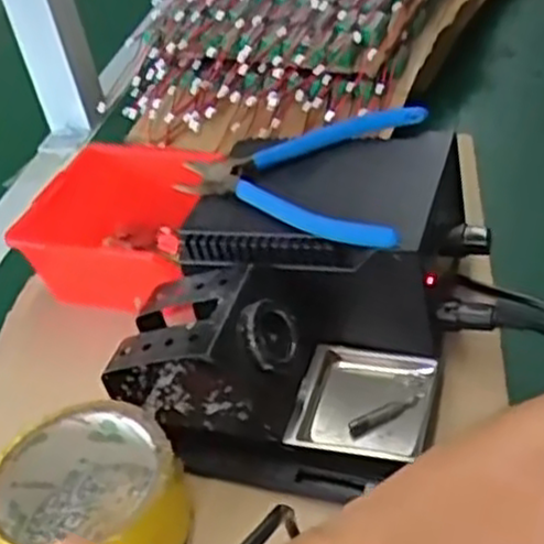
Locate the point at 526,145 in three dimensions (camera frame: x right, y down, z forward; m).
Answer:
(0.226, -0.112, 0.709)

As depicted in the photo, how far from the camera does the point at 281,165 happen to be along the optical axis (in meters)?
0.468

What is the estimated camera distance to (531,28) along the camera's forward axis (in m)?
0.784

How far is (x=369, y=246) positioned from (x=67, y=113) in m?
0.406

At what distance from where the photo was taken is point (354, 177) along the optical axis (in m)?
0.459

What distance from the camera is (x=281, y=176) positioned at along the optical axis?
46.1cm

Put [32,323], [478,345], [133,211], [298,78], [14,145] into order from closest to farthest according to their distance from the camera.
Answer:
[478,345], [32,323], [133,211], [298,78], [14,145]

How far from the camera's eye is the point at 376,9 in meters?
0.624

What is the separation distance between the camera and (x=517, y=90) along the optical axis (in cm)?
70.5

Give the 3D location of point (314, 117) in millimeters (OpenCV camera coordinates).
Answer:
(33, -121, 628)

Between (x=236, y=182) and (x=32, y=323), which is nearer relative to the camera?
(x=236, y=182)

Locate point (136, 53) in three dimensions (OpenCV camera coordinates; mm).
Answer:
(-117, -188, 698)

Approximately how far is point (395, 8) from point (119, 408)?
39.1cm

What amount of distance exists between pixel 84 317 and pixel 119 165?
11.4 centimetres

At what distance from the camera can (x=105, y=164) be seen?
57.2cm

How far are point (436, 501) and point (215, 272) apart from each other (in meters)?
0.184

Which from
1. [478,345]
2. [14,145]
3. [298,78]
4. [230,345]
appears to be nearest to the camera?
[230,345]

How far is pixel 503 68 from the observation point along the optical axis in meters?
0.716

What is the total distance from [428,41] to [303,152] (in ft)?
0.803

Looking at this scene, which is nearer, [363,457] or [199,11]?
[363,457]

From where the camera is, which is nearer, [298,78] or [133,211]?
[133,211]

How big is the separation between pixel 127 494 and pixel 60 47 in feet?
1.336

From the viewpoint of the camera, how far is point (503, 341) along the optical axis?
43.8cm
